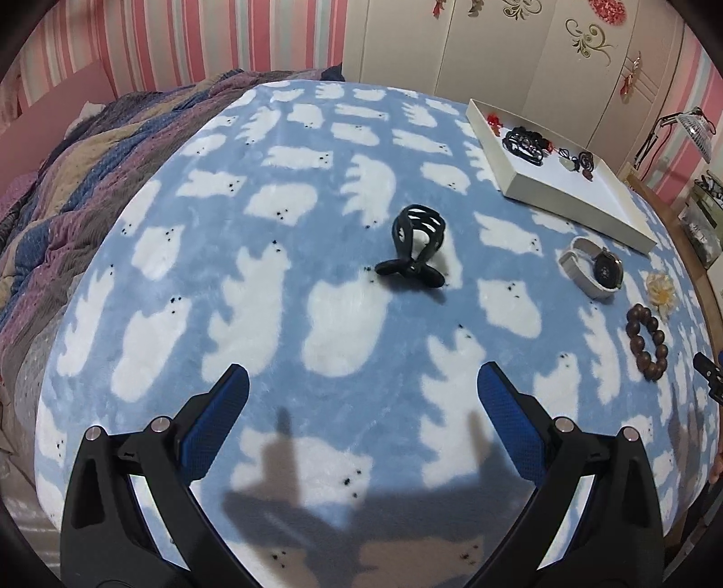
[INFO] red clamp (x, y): no red clamp visible
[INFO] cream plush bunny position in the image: not in the image
[INFO] the white tray observed depth: 24.0cm
